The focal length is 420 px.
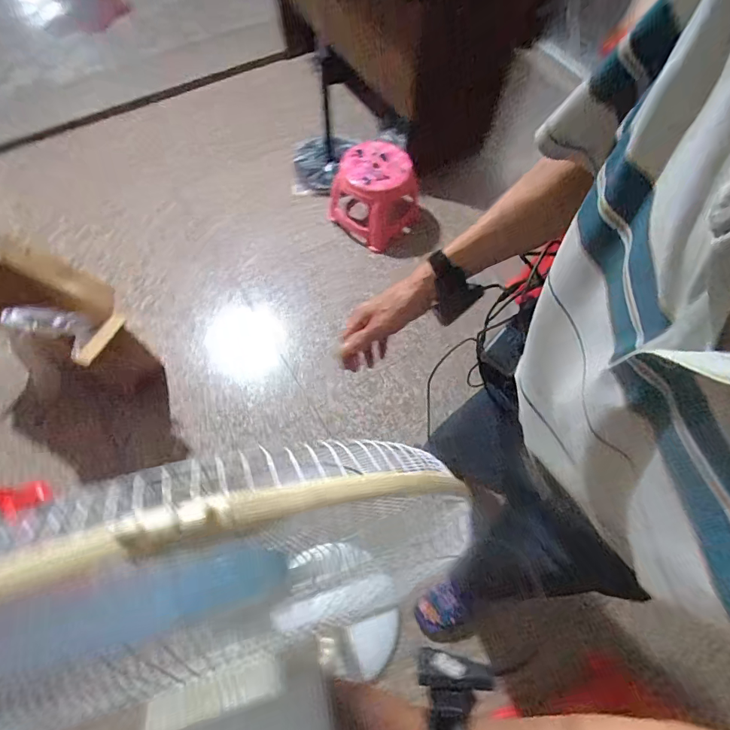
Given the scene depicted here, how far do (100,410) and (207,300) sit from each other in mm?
492

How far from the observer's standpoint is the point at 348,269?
63.26 inches

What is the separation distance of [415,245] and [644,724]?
63.71 inches

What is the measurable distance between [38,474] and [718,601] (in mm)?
1508

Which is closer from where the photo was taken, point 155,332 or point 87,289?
point 87,289

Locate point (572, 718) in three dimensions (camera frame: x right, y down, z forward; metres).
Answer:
(0.164, 0.279, 0.328)

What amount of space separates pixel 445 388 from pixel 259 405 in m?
0.623

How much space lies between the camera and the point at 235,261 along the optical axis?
1.582 m

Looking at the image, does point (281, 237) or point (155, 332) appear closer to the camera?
point (155, 332)

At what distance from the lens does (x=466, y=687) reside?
1.205 ft

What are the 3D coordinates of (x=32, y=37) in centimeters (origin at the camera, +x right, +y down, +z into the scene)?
(-140.6, -138.7, 176.2)

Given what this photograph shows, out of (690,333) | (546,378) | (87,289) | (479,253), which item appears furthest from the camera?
(87,289)

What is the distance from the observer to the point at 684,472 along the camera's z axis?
0.860 ft

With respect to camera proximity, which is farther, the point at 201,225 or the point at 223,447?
the point at 201,225

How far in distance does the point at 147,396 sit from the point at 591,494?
1.356 meters

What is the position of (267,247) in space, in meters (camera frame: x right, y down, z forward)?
(-0.378, -0.457, 1.617)

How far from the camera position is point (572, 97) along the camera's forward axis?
345 millimetres

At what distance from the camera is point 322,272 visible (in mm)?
1579

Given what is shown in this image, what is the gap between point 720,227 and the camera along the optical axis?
0.189 m

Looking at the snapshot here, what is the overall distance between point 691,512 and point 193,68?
2.734 meters

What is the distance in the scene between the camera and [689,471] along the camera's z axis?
0.259 metres

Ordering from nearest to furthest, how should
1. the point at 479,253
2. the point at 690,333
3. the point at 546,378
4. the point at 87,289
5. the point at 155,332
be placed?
the point at 690,333 < the point at 546,378 < the point at 479,253 < the point at 87,289 < the point at 155,332

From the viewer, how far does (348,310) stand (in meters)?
1.543
